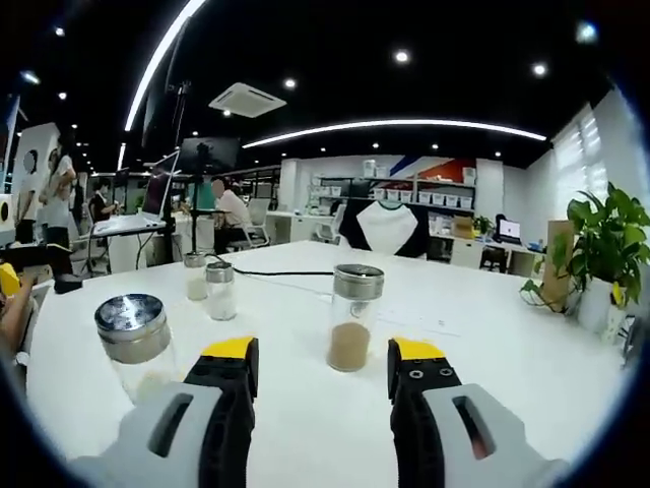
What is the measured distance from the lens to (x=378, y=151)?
507.9 centimetres

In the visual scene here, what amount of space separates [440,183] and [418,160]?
0.90 m

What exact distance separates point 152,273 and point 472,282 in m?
0.96

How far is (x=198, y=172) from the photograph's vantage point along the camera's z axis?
63.01 inches

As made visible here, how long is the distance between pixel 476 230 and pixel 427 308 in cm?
262.0

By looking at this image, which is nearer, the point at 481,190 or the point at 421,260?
the point at 421,260

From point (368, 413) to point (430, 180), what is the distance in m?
5.03

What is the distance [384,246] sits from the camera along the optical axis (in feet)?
3.39

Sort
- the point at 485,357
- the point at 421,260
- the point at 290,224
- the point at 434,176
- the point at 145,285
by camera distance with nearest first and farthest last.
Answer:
the point at 485,357, the point at 145,285, the point at 421,260, the point at 290,224, the point at 434,176

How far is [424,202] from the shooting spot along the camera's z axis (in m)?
4.33

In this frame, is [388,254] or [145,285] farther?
[388,254]

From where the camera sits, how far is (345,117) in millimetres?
3777

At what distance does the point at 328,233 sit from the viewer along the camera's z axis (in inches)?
135.67

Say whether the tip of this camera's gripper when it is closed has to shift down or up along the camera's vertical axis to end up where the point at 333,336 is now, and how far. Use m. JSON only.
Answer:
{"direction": "down", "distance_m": 0.051}

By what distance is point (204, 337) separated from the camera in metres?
0.25

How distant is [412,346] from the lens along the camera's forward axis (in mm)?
95

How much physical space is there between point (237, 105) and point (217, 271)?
10.979 feet

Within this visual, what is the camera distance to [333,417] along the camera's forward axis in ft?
0.50

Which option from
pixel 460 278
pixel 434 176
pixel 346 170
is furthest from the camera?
pixel 346 170

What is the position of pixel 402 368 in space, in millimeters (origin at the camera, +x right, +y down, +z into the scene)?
(34, 53, 75)

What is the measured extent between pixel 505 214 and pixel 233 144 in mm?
5255

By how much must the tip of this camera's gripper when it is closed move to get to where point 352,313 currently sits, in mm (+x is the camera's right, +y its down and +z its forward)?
(19, 17, 84)

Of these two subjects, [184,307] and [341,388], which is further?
[184,307]

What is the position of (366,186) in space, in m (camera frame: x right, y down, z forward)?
(0.759, -1.010, 3.673)

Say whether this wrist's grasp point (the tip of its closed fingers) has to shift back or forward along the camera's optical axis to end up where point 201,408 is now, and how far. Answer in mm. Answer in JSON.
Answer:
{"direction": "back", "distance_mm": 87}

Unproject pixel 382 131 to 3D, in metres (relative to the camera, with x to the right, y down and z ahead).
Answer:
(1.331, -2.521, 4.248)

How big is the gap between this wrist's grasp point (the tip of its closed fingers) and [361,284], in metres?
0.09
